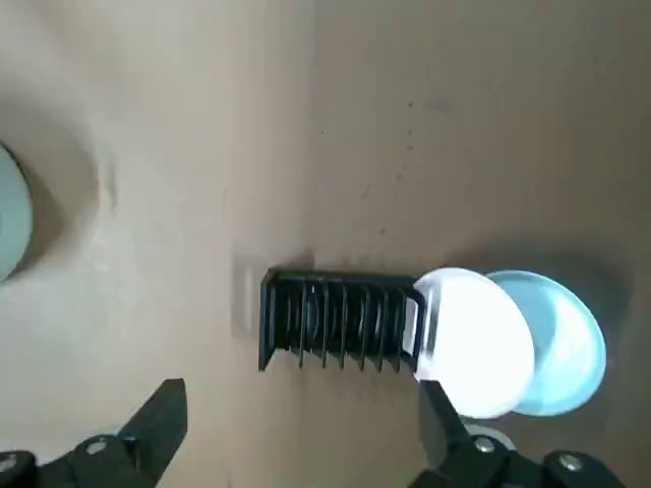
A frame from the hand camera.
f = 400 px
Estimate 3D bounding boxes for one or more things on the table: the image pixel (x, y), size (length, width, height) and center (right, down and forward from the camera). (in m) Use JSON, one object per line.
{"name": "black dish rack", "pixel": [360, 317], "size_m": [0.216, 0.126, 0.060], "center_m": [0.024, 0.103, 0.538]}

